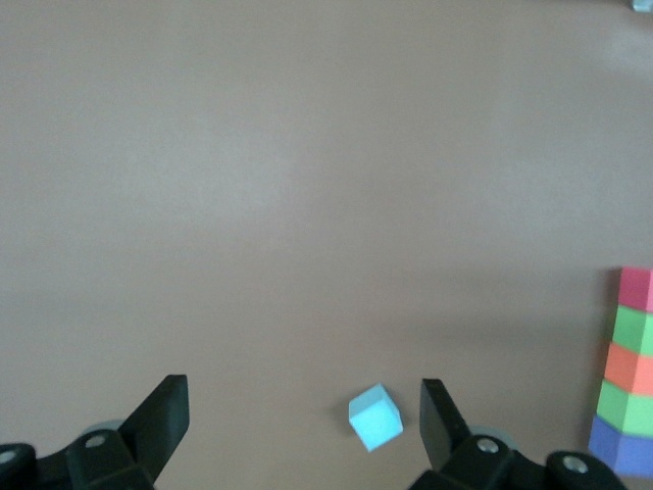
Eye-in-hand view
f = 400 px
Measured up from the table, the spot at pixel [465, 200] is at 0.000 m.
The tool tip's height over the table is 0.470 m.
